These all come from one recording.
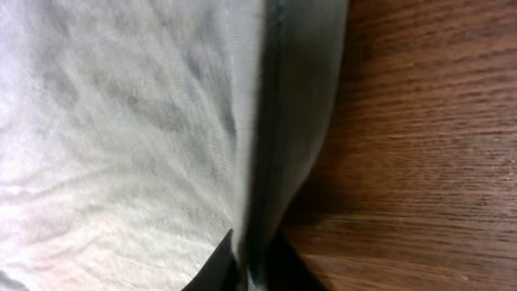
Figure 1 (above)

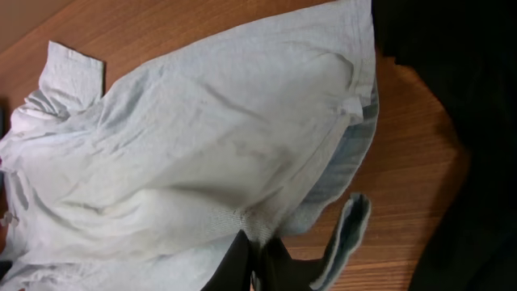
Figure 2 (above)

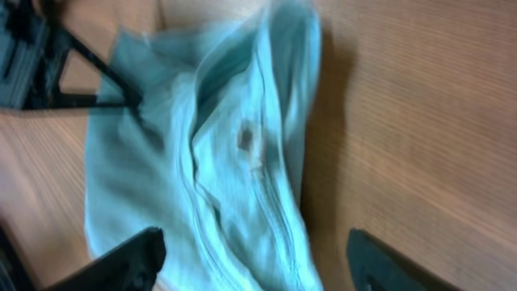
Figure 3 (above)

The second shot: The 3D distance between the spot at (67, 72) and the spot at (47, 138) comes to 120 mm.
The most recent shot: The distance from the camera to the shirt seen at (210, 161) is 176 mm.
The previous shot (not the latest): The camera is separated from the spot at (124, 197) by 386 mm.
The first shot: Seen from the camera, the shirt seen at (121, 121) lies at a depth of 100 mm.
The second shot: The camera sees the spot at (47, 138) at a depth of 460 mm.
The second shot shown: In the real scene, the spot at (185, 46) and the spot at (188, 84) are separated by 67 mm, point to point.
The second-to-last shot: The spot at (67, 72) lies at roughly 459 mm from the camera.
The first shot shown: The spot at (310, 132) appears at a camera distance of 72 mm.
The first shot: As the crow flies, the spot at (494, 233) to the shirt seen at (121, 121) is 121 mm.
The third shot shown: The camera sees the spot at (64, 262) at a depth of 320 mm.
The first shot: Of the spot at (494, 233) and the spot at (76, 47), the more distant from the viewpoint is the spot at (76, 47).
